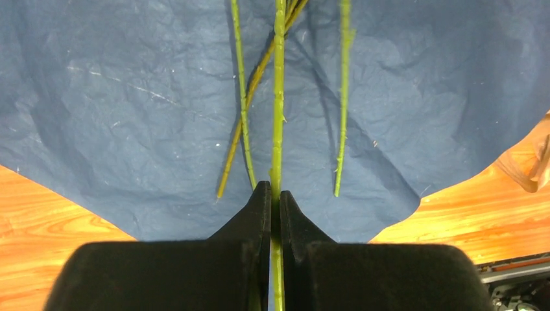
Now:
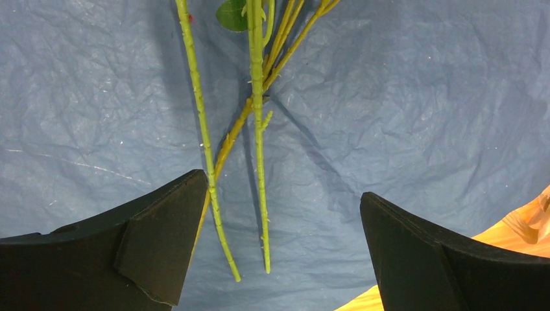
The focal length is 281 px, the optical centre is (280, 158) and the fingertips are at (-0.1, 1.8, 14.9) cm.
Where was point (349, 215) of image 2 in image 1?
[358, 150]
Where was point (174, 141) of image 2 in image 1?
[213, 72]
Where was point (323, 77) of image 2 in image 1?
[330, 17]
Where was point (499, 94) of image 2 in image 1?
[478, 33]
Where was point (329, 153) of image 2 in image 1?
[337, 88]
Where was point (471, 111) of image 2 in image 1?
[455, 47]
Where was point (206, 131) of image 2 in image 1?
[240, 59]
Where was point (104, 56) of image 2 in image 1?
out of view
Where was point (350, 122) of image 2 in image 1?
[353, 58]
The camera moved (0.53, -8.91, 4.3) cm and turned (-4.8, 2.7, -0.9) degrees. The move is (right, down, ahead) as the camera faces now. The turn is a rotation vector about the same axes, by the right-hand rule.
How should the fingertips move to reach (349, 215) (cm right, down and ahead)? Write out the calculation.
Match in image 1: (358, 150)
Lens distortion: small
Without the rotation = (358, 150) rotated by (4.8, -2.7, 0.9) degrees = (345, 128)
Parallax in y = 128 - 215 = -87 px
Pixels from centre = 128 - 158 = -30 px
Depth = (focal length × move down - pixels from centre × move ahead) / parallax = (281 × (-8.91) - (-30) × 4.3) / (-87) = (-2503.71 - (-129)) / (-87) = -2374.71 / (-87) = 27.3 cm
Right of the camera = (x - centre x) × depth / focal length = (349 - 280) × 27.3 / 281 = 6.7 cm
Down from the camera = (y - centre y) × depth / focal length = (215 - 158) × 27.3 / 281 = 5.5 cm
Offset = (right, down, depth) - fingertips = (6.7, 5.5, 27.3) - (-0.1, 1.8, 14.9) = (6.8, 3.7, 12.4) cm
Between the fingers? no
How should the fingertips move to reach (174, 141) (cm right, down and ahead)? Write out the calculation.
Match in image 1: (213, 72)
Lens distortion: small
Without the rotation = (213, 72) rotated by (4.8, -2.7, 0.9) degrees = (198, 43)
Parallax in y = 43 - 141 = -98 px
Pixels from centre = 43 - 158 = -115 px
Depth = (focal length × move down - pixels from centre × move ahead) / parallax = (281 × (-8.91) - (-115) × 4.3) / (-98) = (-2503.71 - (-494.5)) / (-98) = -2009.21 / (-98) = 20.5 cm
Right of the camera = (x - centre x) × depth / focal length = (174 - 280) × 20.5 / 281 = -7.7 cm
Down from the camera = (y - centre y) × depth / focal length = (141 - 158) × 20.5 / 281 = -1.2 cm
Offset = (right, down, depth) - fingertips = (-7.7, -1.2, 20.5) - (-0.1, 1.8, 14.9) = (-7.6, -3.0, 5.6) cm
Between the fingers? no
